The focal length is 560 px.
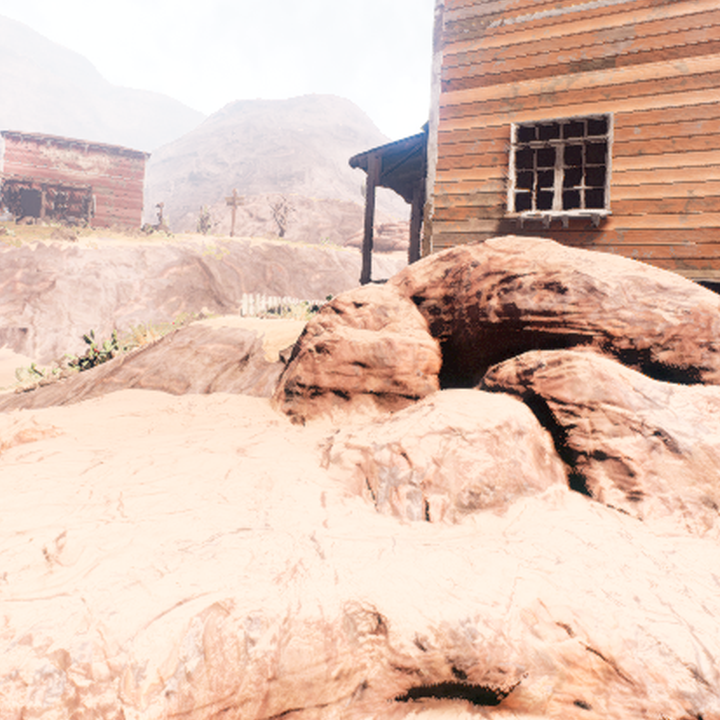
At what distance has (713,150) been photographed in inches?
312

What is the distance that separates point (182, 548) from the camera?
190cm

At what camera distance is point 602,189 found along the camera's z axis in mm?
8601

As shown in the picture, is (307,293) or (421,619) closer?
(421,619)

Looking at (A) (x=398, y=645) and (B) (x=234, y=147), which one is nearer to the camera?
(A) (x=398, y=645)

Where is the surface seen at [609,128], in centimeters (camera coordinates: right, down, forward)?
(362, -344, 834)

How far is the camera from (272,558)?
1.95m

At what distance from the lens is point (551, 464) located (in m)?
3.11

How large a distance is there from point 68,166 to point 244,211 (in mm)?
21259

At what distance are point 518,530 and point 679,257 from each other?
22.9 ft

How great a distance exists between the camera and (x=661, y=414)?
3.14m

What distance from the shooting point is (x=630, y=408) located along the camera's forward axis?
10.3 ft

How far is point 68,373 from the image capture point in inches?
315

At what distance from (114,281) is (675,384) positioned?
2534 cm

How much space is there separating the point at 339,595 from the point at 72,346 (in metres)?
23.6

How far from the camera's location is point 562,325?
3817 mm

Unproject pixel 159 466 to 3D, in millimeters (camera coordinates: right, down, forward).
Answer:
(-982, 508, 2680)

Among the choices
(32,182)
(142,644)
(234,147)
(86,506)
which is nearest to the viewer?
(142,644)

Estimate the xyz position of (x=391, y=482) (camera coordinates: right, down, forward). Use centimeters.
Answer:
(14, 59, 289)

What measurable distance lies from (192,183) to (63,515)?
75.6 metres

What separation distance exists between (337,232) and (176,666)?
179ft

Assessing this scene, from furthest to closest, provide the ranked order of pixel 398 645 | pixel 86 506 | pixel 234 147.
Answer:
pixel 234 147 → pixel 86 506 → pixel 398 645

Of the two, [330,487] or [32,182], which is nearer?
[330,487]
